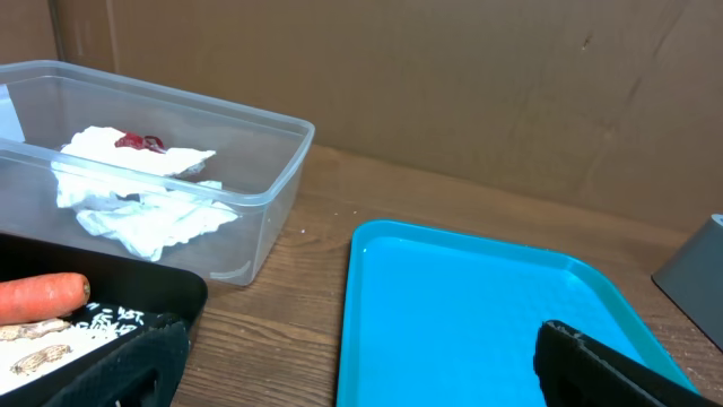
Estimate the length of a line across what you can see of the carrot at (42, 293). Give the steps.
Physical size ≈ 2.8 cm
Edge pixels: (40, 276), (47, 318)
Size in pixels = √((47 − 40)² + (318 − 276)²) = 43 px
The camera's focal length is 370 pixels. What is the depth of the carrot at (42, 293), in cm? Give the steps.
Distance = focal length × physical size ÷ size in pixels = 370 × 2.8 ÷ 43 = 24.1 cm
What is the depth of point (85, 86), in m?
0.404
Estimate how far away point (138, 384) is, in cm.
7.7
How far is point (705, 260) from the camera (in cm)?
40.8
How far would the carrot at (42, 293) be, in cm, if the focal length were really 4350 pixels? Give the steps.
Distance = focal length × physical size ÷ size in pixels = 4350 × 2.8 ÷ 43 = 283.3 cm
